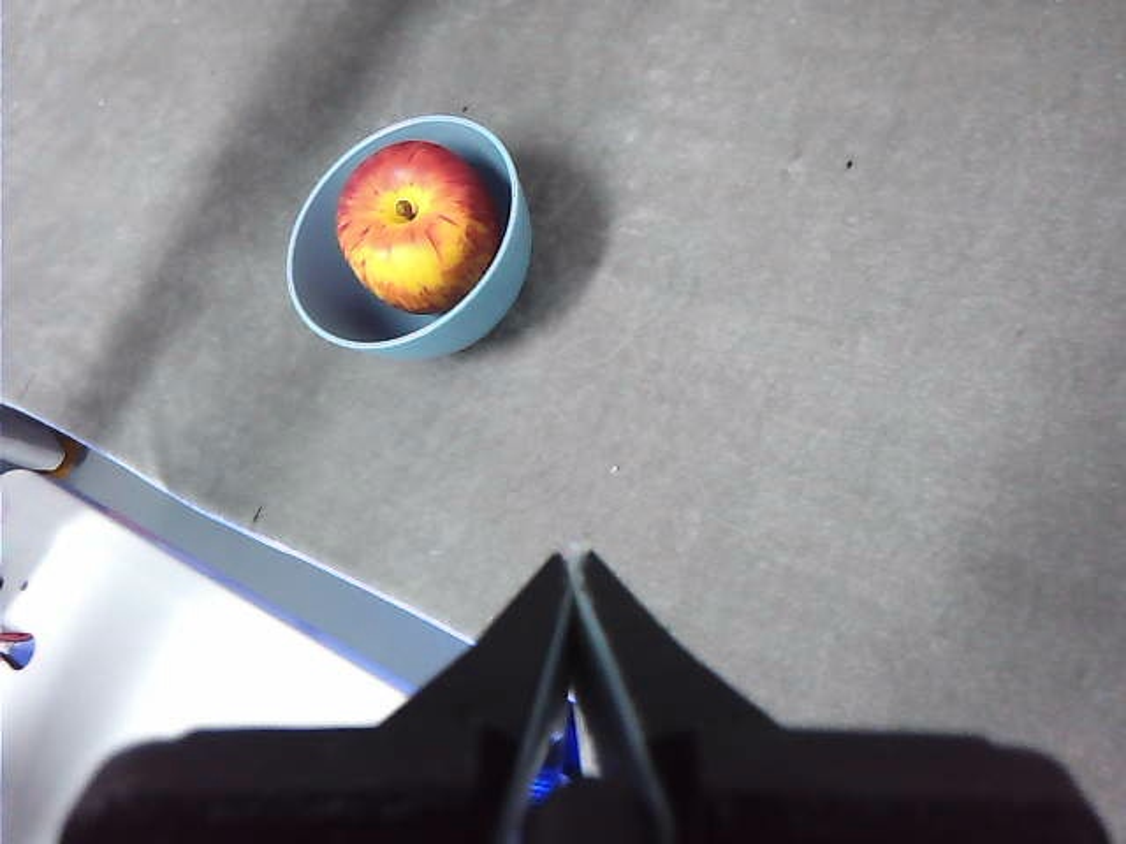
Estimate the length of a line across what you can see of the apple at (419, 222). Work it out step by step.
Real size ~ 7.1 cm
Edge pixels: (361, 281), (473, 169)
Apparent size = sqrt((473 - 361)**2 + (281 - 169)**2) = 158 px
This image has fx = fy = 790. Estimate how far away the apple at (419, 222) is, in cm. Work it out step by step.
Depth = focal length * real size / apparent size = 790 * 7.1 / 158 = 35.5 cm
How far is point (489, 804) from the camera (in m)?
0.06
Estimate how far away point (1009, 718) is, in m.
0.27
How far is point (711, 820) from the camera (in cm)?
5.4
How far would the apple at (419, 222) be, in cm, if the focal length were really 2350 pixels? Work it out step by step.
Depth = focal length * real size / apparent size = 2350 * 7.1 / 158 = 105.6 cm
